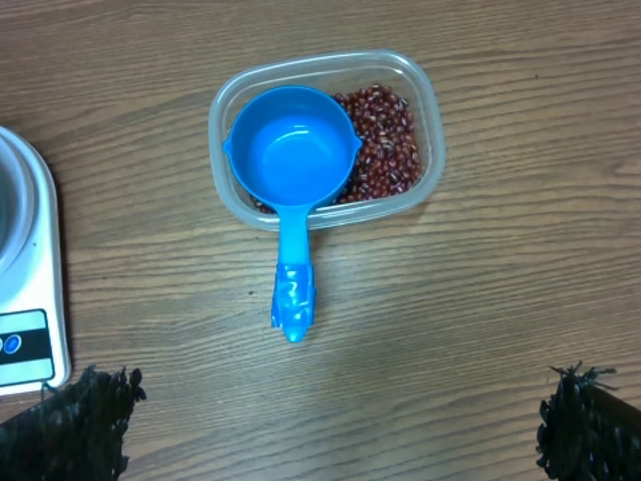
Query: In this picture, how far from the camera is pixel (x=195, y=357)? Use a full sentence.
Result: The distance between the lens and pixel (x=195, y=357) is 36 centimetres.
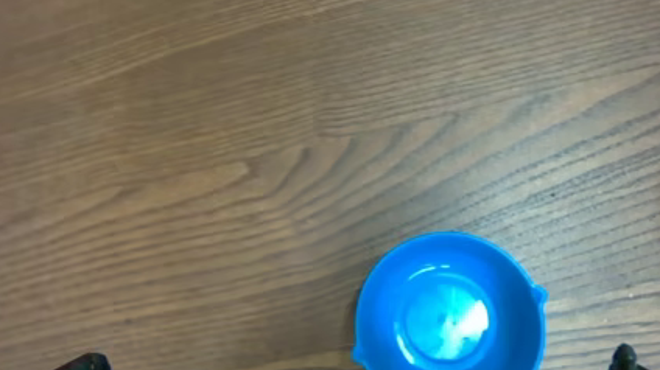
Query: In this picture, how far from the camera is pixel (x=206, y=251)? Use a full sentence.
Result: The distance between the lens and pixel (x=206, y=251) is 31 centimetres.
